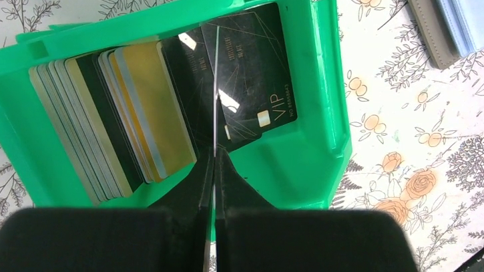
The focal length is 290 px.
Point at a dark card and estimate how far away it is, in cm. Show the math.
Location: (254, 77)
Edge pixels: (218, 81), (287, 62)
Apparent size = √((287 − 218)² + (81 − 62)²) = 72 px
Physical size ≈ 4.7 cm
Distance from the camera = focal length × physical size ÷ apparent size = 290 × 4.7 ÷ 72 = 18.9 cm
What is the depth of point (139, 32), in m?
0.116
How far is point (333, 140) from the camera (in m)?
0.173
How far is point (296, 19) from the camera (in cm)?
16.2
